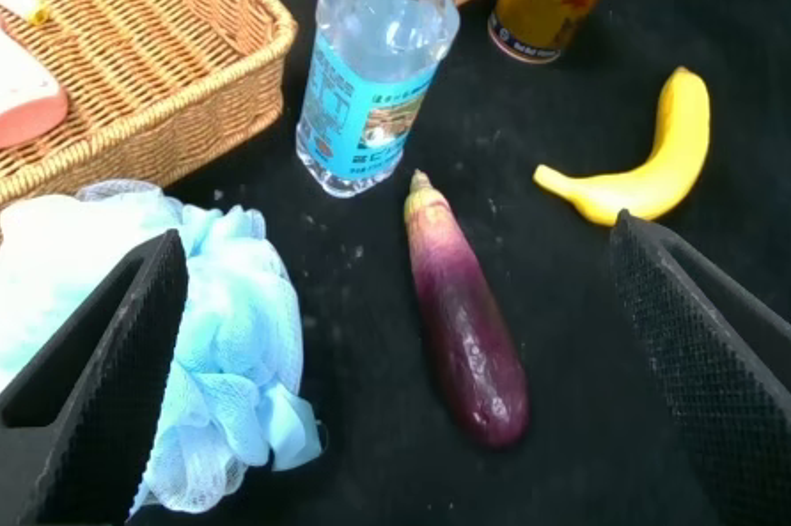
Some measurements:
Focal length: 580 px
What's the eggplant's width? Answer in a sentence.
I'd say 3.9 cm.
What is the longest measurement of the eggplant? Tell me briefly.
Around 15.5 cm long.
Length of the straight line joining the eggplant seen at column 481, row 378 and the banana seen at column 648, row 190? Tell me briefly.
Looks like 19.0 cm.
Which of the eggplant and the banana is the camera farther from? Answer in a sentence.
That would be the banana.
